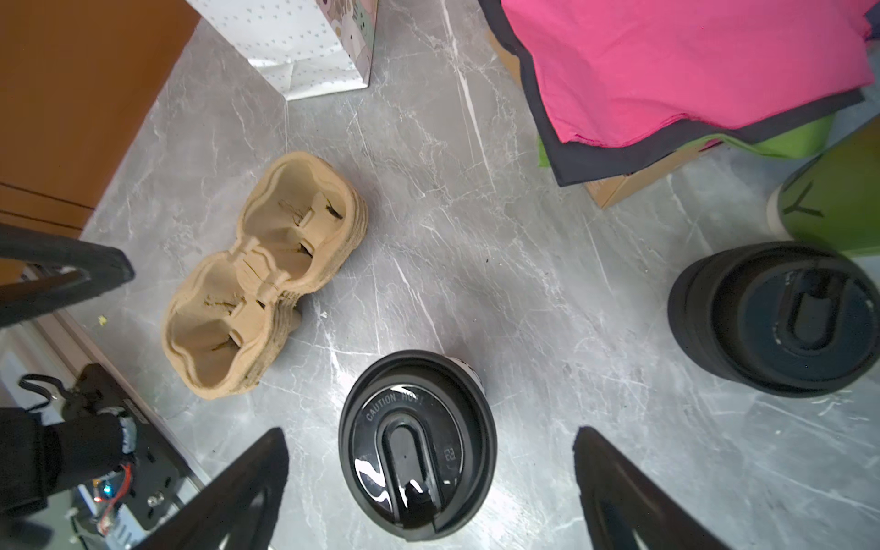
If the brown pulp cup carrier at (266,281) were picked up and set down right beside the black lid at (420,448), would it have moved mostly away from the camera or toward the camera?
Toward the camera

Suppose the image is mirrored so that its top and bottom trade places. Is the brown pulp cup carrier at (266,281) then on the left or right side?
Left

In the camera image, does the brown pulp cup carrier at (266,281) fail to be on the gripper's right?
Yes

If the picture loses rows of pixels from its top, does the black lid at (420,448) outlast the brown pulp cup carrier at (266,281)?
Yes

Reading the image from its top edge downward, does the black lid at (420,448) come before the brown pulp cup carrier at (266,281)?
No

